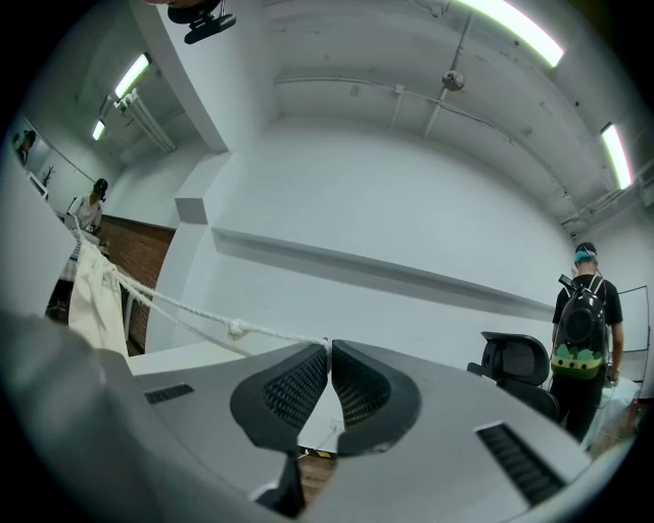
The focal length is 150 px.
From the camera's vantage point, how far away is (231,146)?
1.043 m

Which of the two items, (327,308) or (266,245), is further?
(266,245)

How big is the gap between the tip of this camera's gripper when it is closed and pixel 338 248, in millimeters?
867

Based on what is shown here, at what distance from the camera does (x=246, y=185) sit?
3.770 ft

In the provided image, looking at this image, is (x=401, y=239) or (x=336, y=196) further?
(x=336, y=196)

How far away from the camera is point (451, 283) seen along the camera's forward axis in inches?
38.77

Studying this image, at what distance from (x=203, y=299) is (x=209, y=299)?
67 mm

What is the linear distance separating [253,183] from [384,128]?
155.7 cm

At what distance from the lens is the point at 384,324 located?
0.965 meters

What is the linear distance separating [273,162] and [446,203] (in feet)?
5.068

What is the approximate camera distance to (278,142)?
1318 mm

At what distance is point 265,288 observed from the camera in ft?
3.466

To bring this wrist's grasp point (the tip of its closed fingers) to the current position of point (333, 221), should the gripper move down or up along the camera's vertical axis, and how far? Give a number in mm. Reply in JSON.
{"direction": "up", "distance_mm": 334}

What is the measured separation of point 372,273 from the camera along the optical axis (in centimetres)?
106.8

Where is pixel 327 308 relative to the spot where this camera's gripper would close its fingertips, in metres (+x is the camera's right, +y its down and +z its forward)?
(-0.002, 0.256, 0.902)

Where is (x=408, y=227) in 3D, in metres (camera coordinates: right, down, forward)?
(0.554, -0.249, 0.995)

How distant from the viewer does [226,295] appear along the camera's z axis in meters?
1.046

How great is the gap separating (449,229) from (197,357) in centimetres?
175.0

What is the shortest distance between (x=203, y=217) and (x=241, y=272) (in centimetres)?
53.0

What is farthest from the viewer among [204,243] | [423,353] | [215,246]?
[215,246]

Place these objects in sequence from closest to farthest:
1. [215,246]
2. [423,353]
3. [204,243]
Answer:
1. [423,353]
2. [204,243]
3. [215,246]

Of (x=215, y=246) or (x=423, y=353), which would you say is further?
(x=215, y=246)

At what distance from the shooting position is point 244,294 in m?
1.047

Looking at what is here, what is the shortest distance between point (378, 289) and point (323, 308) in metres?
0.401

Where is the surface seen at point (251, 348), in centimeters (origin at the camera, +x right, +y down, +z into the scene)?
(-53.2, 59.5, 92.4)

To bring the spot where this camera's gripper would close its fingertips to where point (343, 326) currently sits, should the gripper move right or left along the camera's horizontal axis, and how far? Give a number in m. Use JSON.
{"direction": "right", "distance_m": 0.105}

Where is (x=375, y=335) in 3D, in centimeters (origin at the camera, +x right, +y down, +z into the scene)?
(30.9, 48.2, 94.6)
